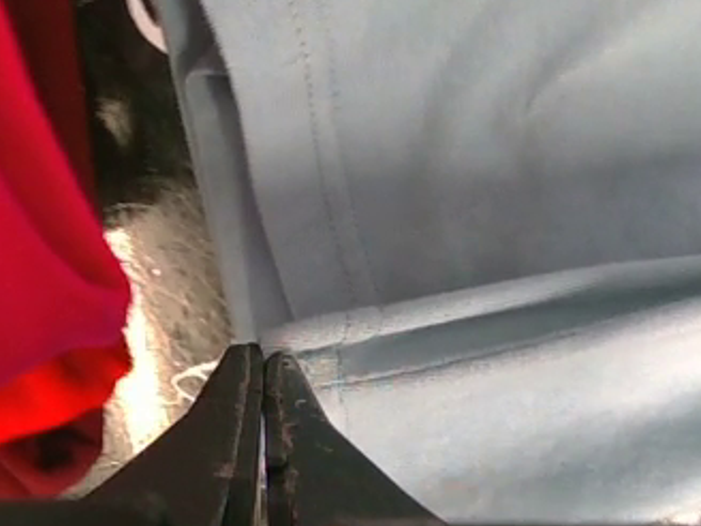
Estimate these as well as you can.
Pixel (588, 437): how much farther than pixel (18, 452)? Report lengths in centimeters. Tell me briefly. Roughly 5.3 centimeters.
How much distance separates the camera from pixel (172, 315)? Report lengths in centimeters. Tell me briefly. Pixel (172, 315) sits about 21.1 centimeters away.
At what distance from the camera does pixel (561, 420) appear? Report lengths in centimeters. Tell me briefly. 21.9 centimeters or so.
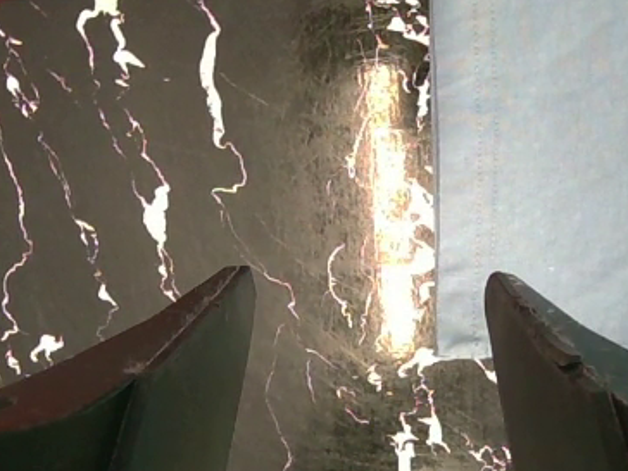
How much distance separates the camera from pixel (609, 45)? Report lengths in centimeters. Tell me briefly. Pixel (609, 45) sits about 23.8 centimeters away.
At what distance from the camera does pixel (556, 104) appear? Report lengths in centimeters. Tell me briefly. 25.1 centimeters or so.
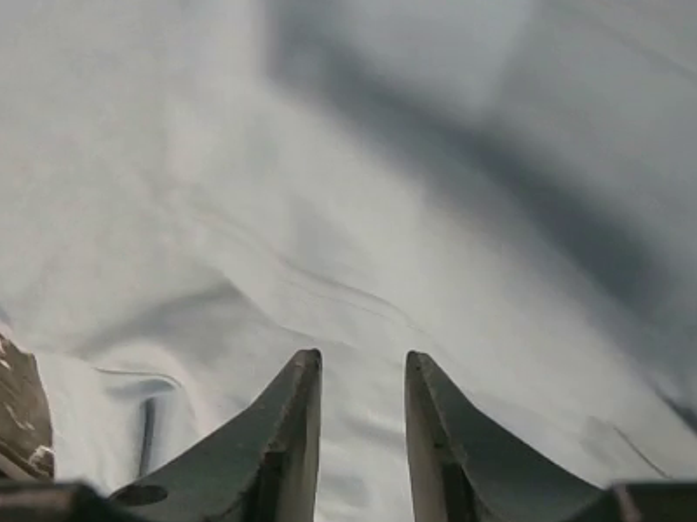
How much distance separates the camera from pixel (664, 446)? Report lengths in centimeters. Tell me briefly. Pixel (664, 446) sits about 23.4 centimeters away.
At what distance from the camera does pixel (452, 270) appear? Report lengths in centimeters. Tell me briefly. 24.4 centimeters or so.
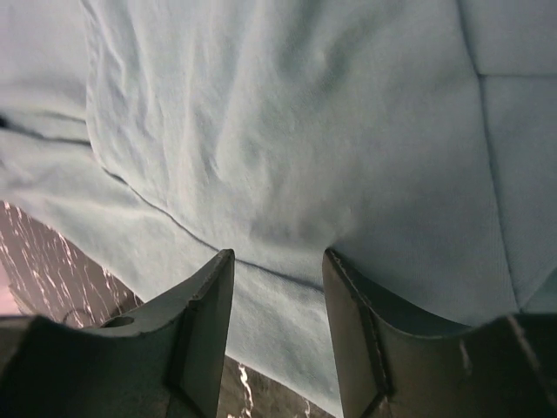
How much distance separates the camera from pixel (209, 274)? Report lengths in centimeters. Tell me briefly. Pixel (209, 274) sits about 11.2 centimeters away.
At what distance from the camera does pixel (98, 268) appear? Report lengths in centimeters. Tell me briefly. 35.7 centimeters or so.
